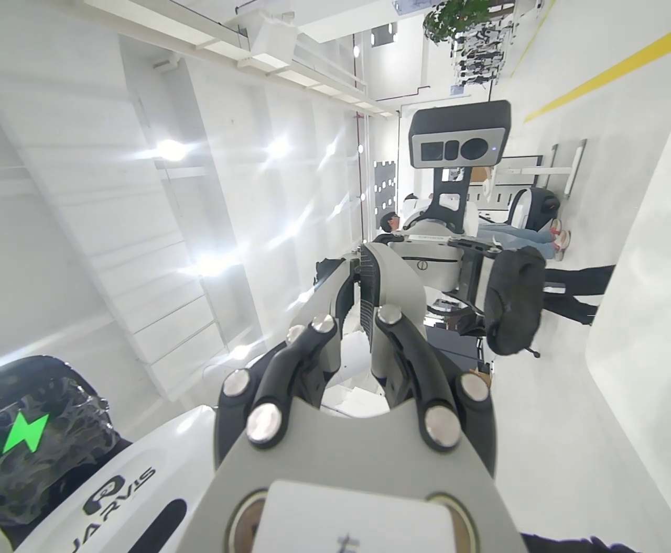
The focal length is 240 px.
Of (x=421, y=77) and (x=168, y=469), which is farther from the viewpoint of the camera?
(x=421, y=77)

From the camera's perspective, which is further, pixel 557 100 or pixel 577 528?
pixel 557 100

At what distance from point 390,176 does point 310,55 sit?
13.910 ft

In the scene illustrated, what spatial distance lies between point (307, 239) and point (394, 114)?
523.3 centimetres

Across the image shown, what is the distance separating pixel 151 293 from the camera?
3.661m

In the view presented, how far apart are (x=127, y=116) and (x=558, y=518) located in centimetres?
627.3

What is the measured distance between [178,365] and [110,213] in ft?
8.527

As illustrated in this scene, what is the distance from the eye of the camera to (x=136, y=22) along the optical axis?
3.071 meters

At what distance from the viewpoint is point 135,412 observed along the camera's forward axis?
3685mm

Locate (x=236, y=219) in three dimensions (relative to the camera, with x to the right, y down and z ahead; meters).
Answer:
(-2.266, -0.745, 4.400)

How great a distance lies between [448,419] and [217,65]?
5.770 metres

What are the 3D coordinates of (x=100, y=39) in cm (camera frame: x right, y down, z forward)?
(-332.0, -285.4, 299.7)

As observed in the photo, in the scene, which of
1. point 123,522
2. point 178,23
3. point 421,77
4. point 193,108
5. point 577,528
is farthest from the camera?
point 421,77

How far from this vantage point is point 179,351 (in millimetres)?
3987

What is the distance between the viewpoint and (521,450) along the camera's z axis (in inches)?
94.81

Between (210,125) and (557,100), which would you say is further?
(210,125)

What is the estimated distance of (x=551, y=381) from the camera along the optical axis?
6.654 feet

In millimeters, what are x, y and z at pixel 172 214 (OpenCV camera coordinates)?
(-3004, -715, 3821)

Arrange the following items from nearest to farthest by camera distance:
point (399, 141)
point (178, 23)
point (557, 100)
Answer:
point (557, 100) < point (178, 23) < point (399, 141)

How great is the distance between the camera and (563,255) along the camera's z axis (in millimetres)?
2101

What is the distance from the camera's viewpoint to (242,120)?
14.491ft

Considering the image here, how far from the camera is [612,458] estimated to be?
1.255 m

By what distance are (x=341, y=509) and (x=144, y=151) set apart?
195.00 inches
